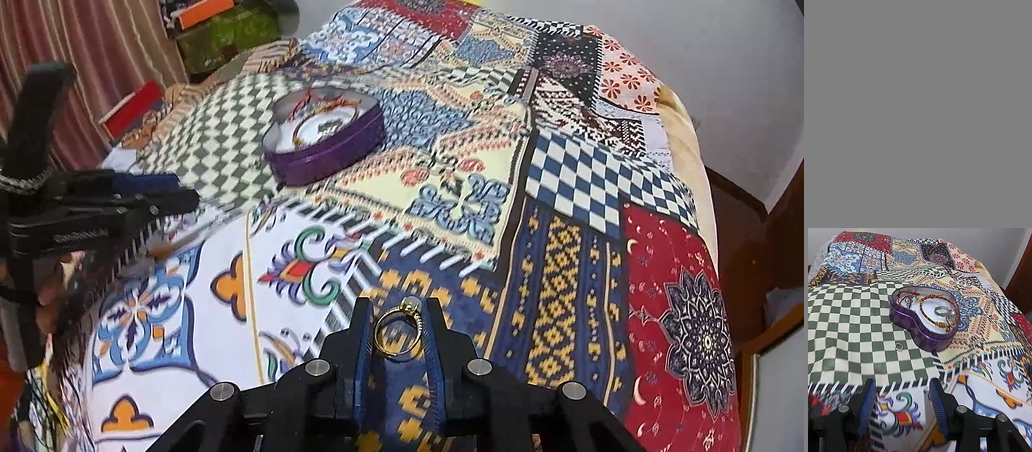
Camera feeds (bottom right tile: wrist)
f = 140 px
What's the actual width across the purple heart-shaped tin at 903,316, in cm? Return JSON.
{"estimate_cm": 9.9}

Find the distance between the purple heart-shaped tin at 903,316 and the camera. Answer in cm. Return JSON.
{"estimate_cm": 18.1}

